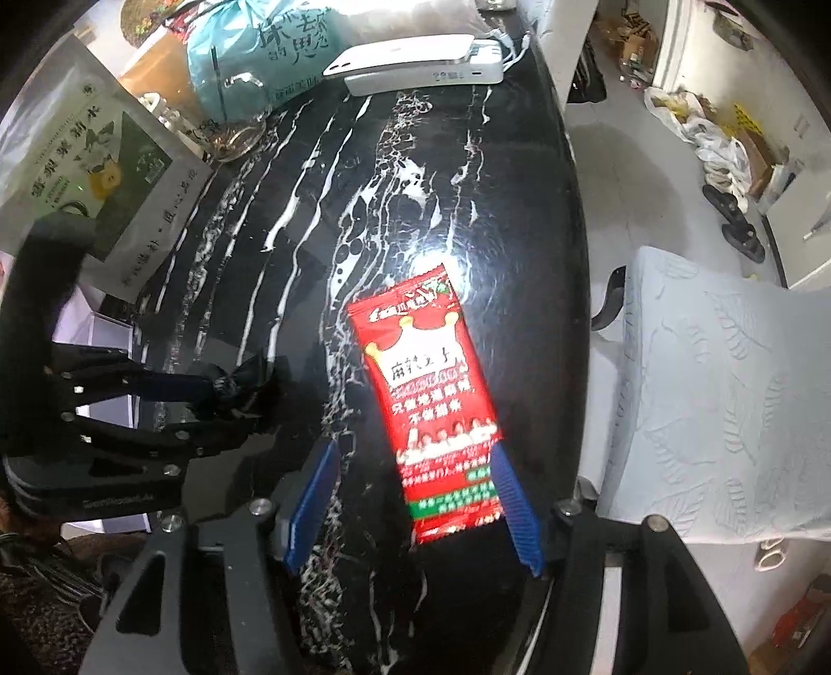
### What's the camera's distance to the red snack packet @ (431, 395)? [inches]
In this image, the depth of the red snack packet @ (431, 395) is roughly 6.2 in.

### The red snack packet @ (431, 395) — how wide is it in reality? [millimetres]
The real width of the red snack packet @ (431, 395) is roughly 54 mm.

